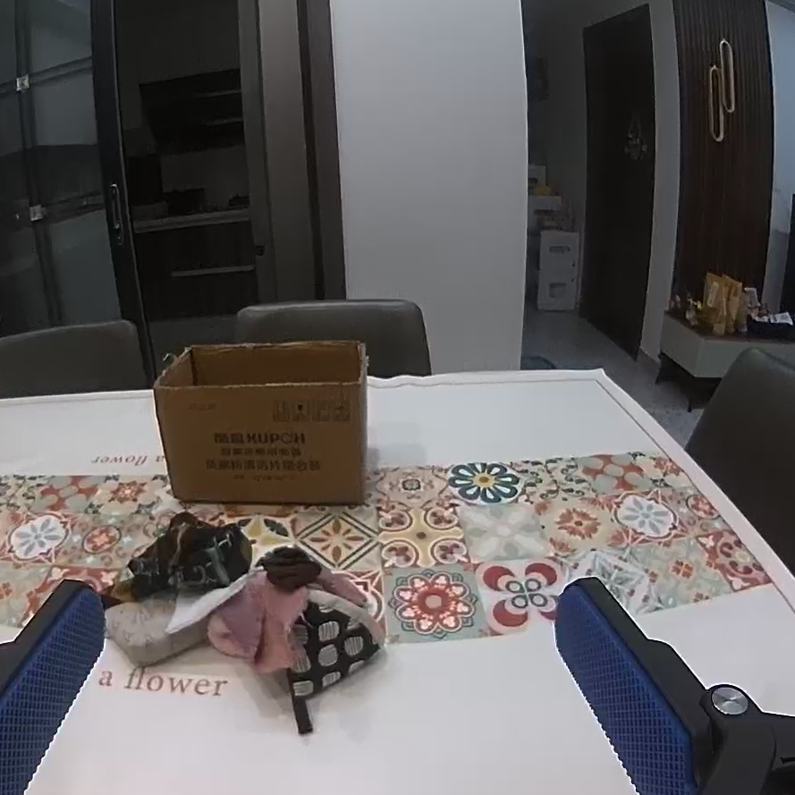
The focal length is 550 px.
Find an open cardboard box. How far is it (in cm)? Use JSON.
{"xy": [266, 424], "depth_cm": 59.0}
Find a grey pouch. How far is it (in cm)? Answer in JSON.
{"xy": [145, 626], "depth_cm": 44.4}
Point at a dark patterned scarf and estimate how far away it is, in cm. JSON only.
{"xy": [185, 556], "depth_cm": 47.8}
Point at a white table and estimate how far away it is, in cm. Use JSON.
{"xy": [412, 790], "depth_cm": 32.3}
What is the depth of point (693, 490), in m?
0.596
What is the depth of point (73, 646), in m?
0.094
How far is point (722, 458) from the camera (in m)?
0.698
